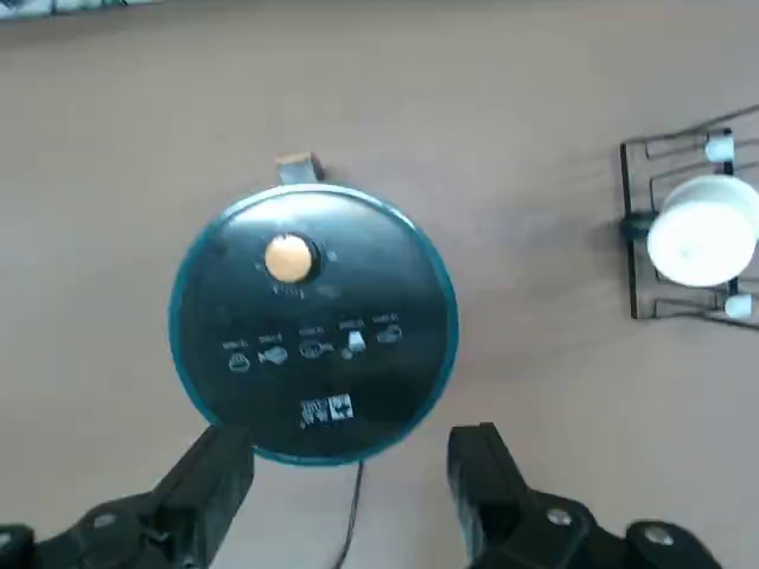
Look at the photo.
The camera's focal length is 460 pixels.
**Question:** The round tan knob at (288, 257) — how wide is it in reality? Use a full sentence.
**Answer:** Edge to edge, the round tan knob at (288, 257) spans 3cm.

